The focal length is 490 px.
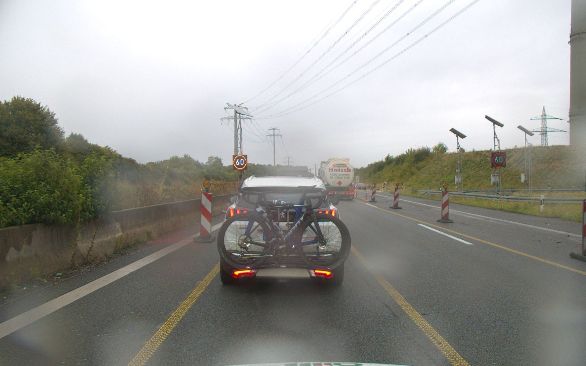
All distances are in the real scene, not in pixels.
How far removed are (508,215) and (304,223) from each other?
19.6 m

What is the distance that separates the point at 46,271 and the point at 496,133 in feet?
120

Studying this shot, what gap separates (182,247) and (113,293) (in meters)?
4.57

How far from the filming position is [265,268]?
234 inches

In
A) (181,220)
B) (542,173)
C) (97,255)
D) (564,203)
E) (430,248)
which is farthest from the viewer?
(542,173)

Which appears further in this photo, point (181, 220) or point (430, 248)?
point (181, 220)

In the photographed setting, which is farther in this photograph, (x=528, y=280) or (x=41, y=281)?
(x=528, y=280)

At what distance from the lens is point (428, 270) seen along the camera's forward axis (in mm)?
8715

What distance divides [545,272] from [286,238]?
5.20 meters

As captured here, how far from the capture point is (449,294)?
6.66 meters

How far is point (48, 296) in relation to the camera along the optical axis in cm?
651

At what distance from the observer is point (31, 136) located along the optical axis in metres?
64.5

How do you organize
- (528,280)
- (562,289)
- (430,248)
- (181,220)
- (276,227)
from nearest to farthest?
(276,227) → (562,289) → (528,280) → (430,248) → (181,220)

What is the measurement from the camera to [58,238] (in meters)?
8.20

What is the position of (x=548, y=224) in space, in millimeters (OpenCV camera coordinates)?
(9156, 1566, 17966)

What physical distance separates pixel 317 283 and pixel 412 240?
25.1ft

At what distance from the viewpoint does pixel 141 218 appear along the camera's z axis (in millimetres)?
12230

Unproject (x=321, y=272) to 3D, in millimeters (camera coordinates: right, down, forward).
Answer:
(285, 1065, 5979)

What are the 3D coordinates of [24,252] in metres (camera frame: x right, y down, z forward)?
(-4.01, 1.02, 7.23)

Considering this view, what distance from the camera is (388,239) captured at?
522 inches

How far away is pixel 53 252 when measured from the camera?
8.00 m

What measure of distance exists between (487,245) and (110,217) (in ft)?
28.9
